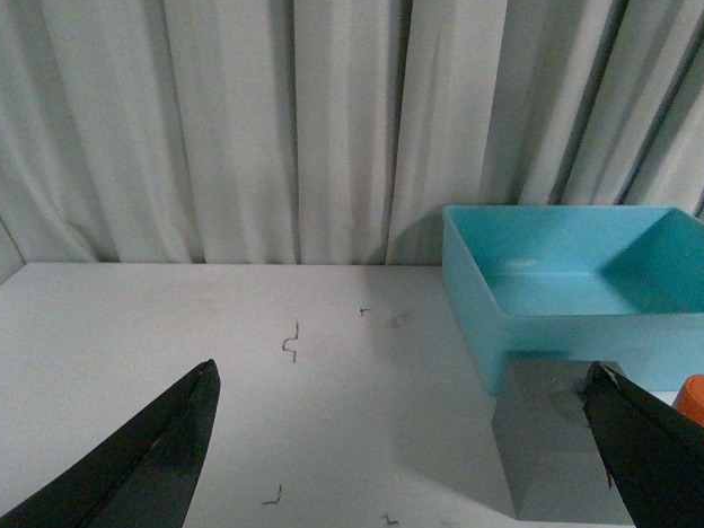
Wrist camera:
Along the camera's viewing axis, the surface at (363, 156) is 22 inches out.
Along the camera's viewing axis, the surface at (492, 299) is 16 inches out.
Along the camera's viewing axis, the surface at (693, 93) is 20 inches out.
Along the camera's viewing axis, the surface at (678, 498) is 3 inches out.
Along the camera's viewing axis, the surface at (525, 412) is 13 inches out.
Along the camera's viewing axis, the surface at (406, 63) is 19 inches out.
